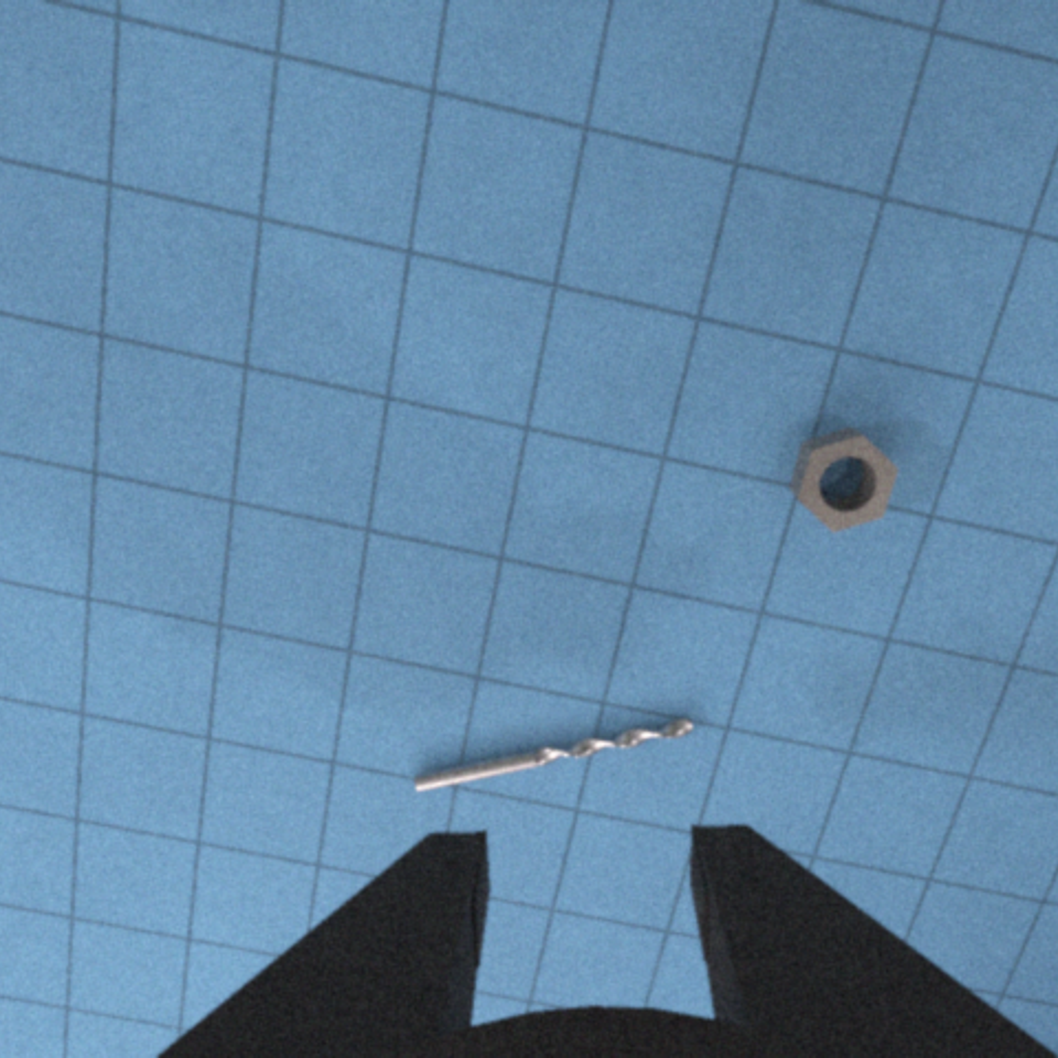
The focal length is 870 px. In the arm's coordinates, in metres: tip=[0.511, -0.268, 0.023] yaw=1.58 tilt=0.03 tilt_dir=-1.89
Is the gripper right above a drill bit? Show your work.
Drill bit: pixel (545, 754)
Spot straight below the gripper: (594, 707)
Error right in the image: about -0.010 m
Error up in the image: about -0.009 m
Image right, in the arm's axes = (cos(yaw), sin(yaw)) = (cos(1.58), sin(1.58)) = (-0.009, 1.000)
Image up, in the arm's axes = (-sin(yaw), cos(yaw)) = (-1.000, -0.009)
Move = error right * image right + error up * image up = -0.010 * (-0.009, 1.000) + (-0.009) * (-1.000, -0.009) = (0.009, -0.010) m
Target = tip + move = (0.511, -0.268) + (0.009, -0.010) = (0.520, -0.278) m
Distance to move = sqrt(0.009^2 + (-0.010)^2) = 0.013 m
Lined up (within 0.02 m)? 0.013 < 0.02, so yes
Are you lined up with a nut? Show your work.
Nut: pixel (862, 497)
Spot straight below the gripper: (594, 707)
Error right in the image: about 0.050 m
Error up in the image: about 0.046 m
Image right, in the arm's axes = (cos(yaw), sin(yaw)) = (cos(1.58), sin(1.58)) = (-0.009, 1.000)
Image up, in the arm's axes = (-sin(yaw), cos(yaw)) = (-1.000, -0.009)
Move = error right * image right + error up * image up = 0.050 * (-0.009, 1.000) + 0.046 * (-1.000, -0.009) = (-0.046, 0.050) m
Target = tip + move = (0.511, -0.268) + (-0.046, 0.050) = (0.465, -0.218) m
Distance to move = sqrt((-0.046)^2 + 0.050^2) = 0.068 m
Lined up (within 0.02 m)? 0.068 >= 0.02, so no
